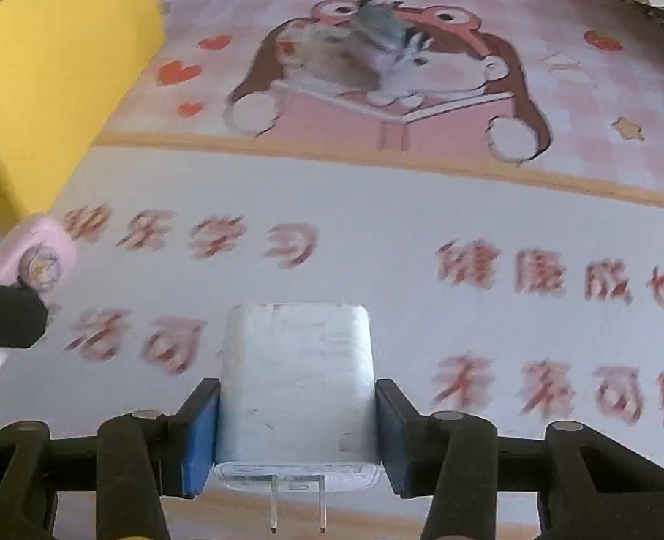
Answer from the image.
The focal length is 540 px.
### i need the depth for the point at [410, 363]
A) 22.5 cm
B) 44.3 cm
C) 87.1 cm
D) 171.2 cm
A)

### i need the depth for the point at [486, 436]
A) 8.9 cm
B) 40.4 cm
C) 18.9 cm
A)

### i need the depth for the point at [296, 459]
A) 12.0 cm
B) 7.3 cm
A)

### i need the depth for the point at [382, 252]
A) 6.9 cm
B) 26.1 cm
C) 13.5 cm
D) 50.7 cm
B)

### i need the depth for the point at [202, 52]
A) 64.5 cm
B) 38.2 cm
B)

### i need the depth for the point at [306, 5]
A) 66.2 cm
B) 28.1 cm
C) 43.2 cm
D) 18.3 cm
C)

